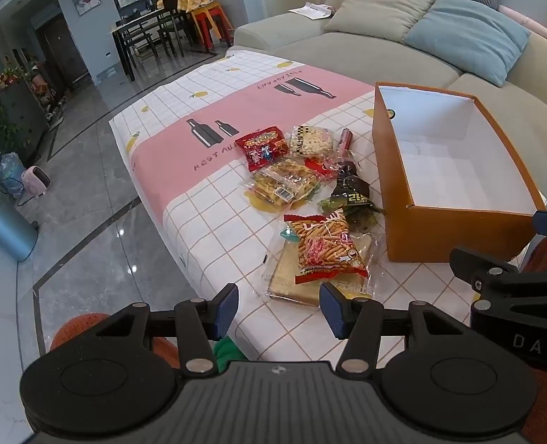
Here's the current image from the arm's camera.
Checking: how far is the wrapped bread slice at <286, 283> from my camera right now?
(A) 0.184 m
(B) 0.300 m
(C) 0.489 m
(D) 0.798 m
(B) 0.300 m
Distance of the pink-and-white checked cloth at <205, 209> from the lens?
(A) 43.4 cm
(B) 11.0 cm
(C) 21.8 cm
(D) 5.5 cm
(A) 43.4 cm
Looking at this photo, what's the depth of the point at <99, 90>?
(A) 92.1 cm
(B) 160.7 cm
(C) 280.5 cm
(C) 280.5 cm
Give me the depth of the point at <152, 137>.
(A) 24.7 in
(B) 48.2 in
(A) 24.7 in
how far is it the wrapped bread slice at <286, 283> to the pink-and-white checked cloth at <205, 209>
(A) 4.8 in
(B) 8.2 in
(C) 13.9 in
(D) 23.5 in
(B) 8.2 in
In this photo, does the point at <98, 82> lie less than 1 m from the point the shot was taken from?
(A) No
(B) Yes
(A) No
